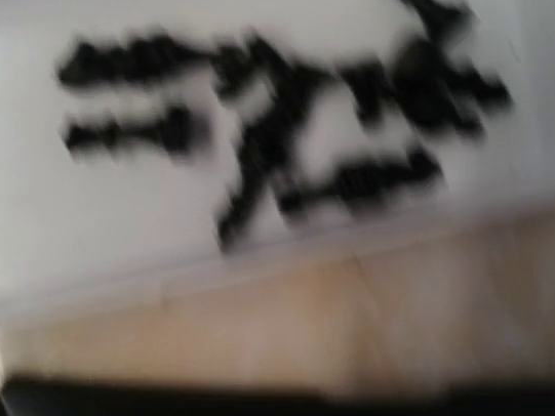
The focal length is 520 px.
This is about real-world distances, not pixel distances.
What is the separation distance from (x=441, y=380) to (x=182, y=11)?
167mm

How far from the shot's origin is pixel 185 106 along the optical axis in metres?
0.17

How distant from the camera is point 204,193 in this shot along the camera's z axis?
0.17 m

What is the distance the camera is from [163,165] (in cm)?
16.9

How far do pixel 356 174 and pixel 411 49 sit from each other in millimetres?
48

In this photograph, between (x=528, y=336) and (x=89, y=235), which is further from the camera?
(x=528, y=336)

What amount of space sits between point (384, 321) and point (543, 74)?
0.373 ft

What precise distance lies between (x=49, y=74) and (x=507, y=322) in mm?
194

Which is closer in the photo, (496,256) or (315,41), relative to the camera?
(315,41)

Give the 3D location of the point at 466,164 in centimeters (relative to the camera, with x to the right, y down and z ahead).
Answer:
(7.0, -1.6, 18.8)

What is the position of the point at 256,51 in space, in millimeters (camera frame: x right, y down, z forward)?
(-6, -50, 162)

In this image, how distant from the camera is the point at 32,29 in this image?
0.515ft

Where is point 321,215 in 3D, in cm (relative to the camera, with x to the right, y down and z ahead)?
(1.5, 0.3, 18.2)

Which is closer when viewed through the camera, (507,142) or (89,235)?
(89,235)

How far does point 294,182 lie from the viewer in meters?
0.17

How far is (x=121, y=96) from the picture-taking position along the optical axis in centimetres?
16.4

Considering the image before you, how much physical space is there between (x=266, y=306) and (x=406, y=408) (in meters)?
0.06

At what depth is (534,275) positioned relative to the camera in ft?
0.65

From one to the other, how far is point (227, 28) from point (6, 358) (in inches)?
5.46

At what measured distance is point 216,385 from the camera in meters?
0.18

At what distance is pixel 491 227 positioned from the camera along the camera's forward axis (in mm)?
193
